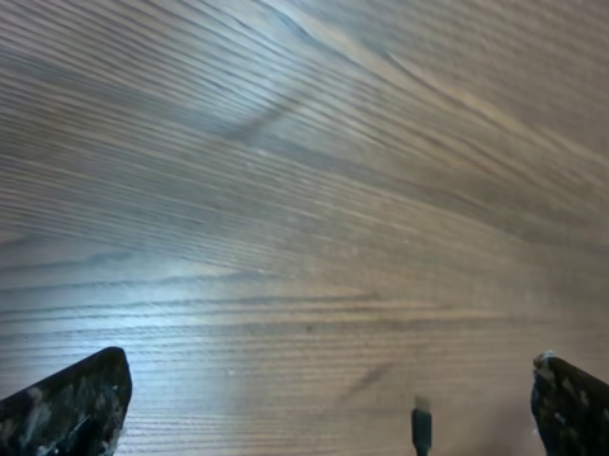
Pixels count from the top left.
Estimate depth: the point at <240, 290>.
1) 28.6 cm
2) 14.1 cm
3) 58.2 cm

1)

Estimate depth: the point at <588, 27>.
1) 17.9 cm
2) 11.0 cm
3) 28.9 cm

3)

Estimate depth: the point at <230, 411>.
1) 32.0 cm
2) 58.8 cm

1)

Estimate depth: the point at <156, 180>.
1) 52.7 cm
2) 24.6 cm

2)

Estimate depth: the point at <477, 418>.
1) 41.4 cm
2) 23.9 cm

1)

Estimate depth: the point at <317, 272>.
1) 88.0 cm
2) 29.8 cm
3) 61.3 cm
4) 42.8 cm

2)

